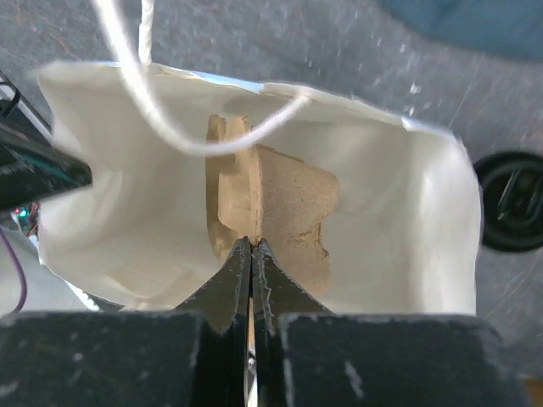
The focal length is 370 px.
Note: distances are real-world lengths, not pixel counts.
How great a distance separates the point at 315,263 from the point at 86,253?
137mm

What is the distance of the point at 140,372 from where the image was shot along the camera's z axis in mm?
30

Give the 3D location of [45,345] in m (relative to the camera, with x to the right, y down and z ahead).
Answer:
(-0.020, 0.013, 0.031)

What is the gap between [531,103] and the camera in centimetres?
39.1

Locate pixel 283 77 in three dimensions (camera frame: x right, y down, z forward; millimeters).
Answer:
(14, -146, 426)

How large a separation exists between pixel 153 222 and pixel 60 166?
0.098 m

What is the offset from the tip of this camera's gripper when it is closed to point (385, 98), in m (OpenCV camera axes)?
(0.134, -0.134, 0.263)

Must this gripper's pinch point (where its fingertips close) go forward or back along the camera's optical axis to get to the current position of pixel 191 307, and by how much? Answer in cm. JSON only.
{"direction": "back", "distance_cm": 6.9}

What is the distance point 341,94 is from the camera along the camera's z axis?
41.8 centimetres

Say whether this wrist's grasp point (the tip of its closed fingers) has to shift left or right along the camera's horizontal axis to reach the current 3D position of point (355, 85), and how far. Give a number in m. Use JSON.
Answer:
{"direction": "right", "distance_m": 0.101}

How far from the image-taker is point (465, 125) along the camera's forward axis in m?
0.403

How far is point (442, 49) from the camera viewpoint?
0.400 m

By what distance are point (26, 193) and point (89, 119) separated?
2.05 inches

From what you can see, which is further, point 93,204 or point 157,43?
point 157,43

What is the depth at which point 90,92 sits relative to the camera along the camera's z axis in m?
0.193

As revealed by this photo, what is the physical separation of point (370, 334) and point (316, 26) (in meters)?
0.441

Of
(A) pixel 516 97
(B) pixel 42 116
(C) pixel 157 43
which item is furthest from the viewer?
(B) pixel 42 116

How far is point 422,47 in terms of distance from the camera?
15.84 inches

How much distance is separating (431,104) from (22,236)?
1.803ft

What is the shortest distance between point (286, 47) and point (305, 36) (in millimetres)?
24

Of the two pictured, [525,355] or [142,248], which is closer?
[142,248]

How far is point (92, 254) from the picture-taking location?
0.220 metres

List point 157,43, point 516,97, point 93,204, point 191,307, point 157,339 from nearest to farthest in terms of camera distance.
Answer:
point 157,339
point 191,307
point 93,204
point 516,97
point 157,43

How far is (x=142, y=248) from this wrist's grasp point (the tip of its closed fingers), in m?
0.129

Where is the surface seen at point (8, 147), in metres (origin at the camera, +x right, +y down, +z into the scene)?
(-0.123, -0.026, 0.165)

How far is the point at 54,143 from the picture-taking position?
0.625ft
